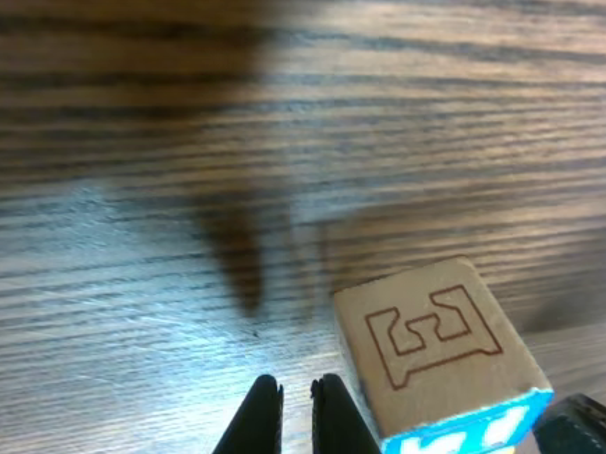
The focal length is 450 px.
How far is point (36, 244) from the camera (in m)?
0.07
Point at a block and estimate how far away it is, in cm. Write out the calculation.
Pixel: (454, 389)
Edge pixels: (359, 390), (519, 336)
Span in pixels = √((519 − 359)² + (390 − 336)²) = 169 px
Physical span ≈ 3.1 cm
Distance from the camera = focal length × physical span ÷ span in pixels = 450 × 3.1 ÷ 169 = 8.3 cm
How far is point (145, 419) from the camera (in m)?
0.12
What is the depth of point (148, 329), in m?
0.09
